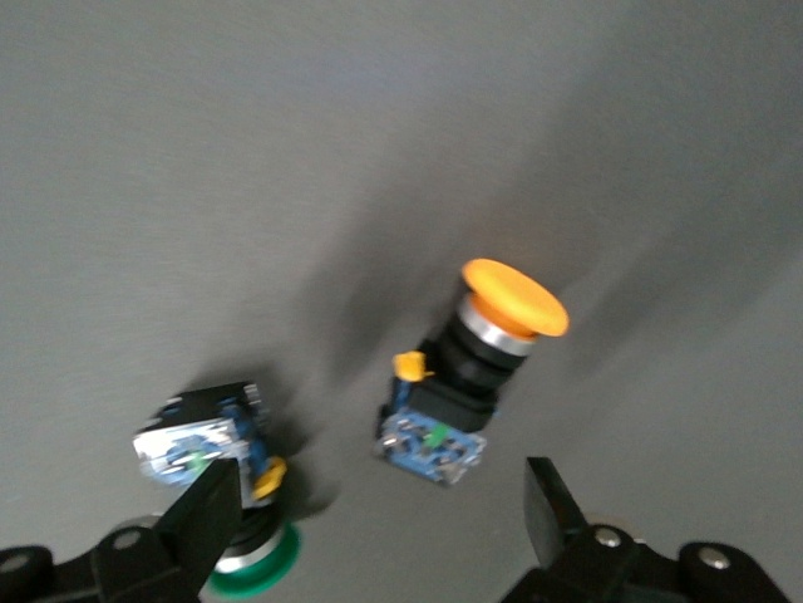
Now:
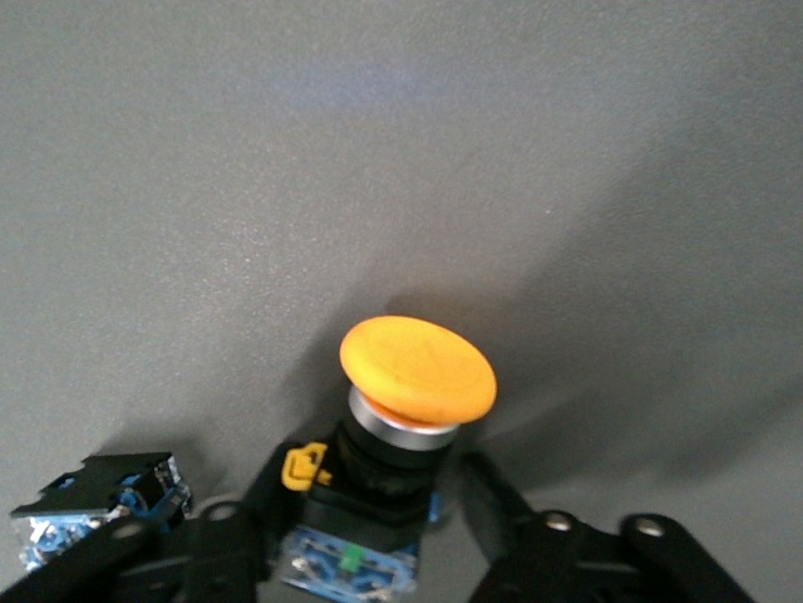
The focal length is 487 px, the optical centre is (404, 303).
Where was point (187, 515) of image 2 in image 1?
[267, 430]
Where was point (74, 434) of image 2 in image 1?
[164, 376]
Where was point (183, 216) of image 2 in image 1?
[256, 180]
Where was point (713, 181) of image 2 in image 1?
[655, 121]
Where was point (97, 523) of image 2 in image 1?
[214, 432]
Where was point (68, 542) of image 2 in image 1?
[190, 452]
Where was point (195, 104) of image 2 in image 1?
[263, 88]
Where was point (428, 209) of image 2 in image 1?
[452, 158]
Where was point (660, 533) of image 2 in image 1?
on the gripper
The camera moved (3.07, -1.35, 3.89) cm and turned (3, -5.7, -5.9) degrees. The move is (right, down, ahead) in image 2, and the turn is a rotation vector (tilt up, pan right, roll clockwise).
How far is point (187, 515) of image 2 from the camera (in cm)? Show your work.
In image 1: (267, 430)
Lens distortion: small
Without the rotation = (267, 430) rotated by (-3, 5.7, 5.9) degrees = (303, 442)
Disparity in x = 303 − 187 = 116 px
Pixels from centre = 303 − 404 = -101 px
Depth = (focal length × move right − pixels from centre × move ahead) / disparity = (487 × 3.07 − (-101) × 3.89) / 116 = (1495.09 − (-392.89)) / 116 = 1887.98 / 116 = 16.3 cm
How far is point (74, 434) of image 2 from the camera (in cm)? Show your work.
In image 1: (164, 376)
Lens distortion: small
Without the rotation = (164, 376) rotated by (-3, 5.7, 5.9) degrees = (213, 377)
Disparity in x = 213 − 74 = 139 px
Pixels from centre = 213 − 404 = -191 px
Depth = (focal length × move right − pixels from centre × move ahead) / disparity = (487 × 3.07 − (-191) × 3.89) / 139 = (1495.09 − (-742.99)) / 139 = 2238.08 / 139 = 16.1 cm
